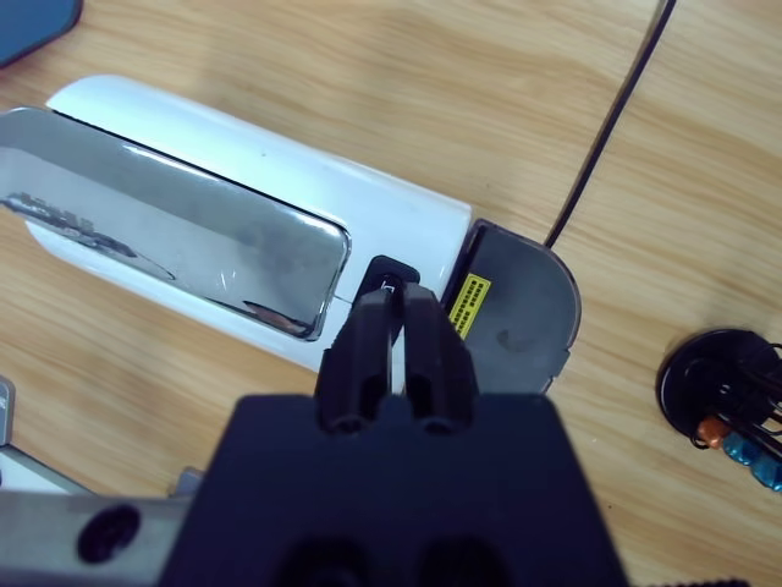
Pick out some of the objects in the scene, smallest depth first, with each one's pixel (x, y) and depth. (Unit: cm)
- white knife sharpener appliance: [266, 240]; 14.2 cm
- black capsule holder rack: [730, 377]; 32.3 cm
- gray plastic device: [6, 388]; 44.6 cm

